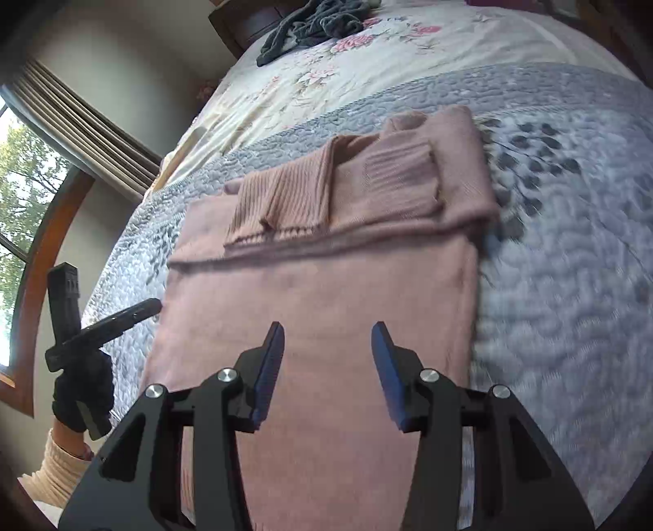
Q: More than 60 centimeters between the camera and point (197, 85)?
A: yes
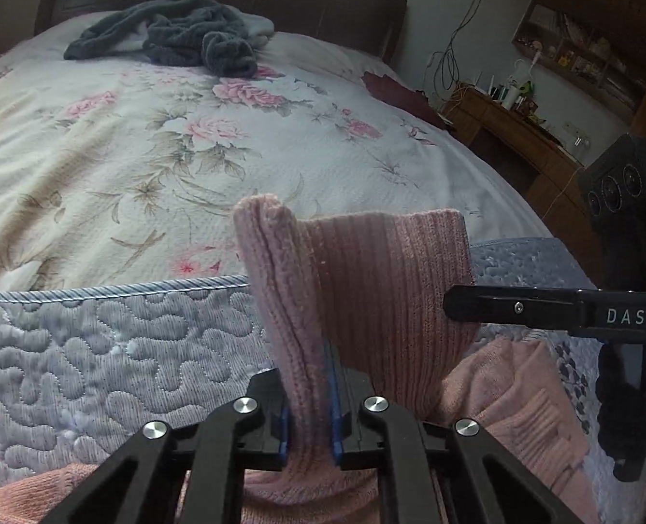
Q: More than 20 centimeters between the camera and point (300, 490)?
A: no
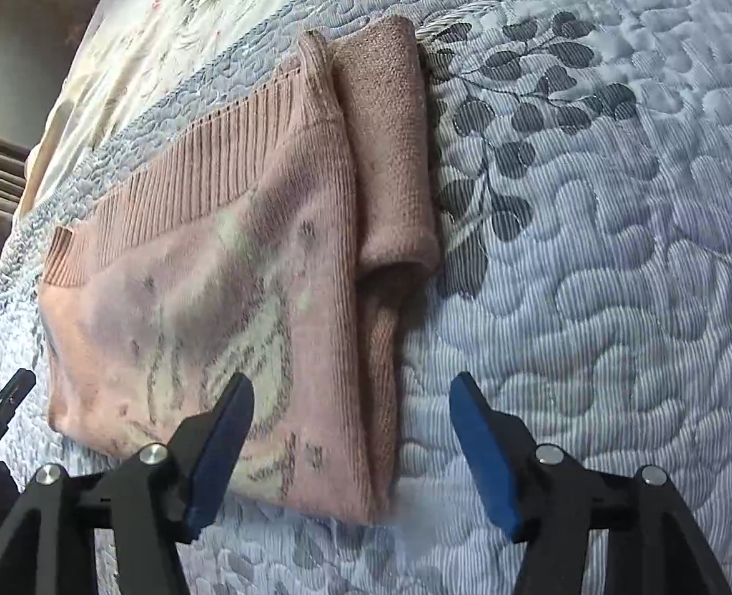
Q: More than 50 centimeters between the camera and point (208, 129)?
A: no
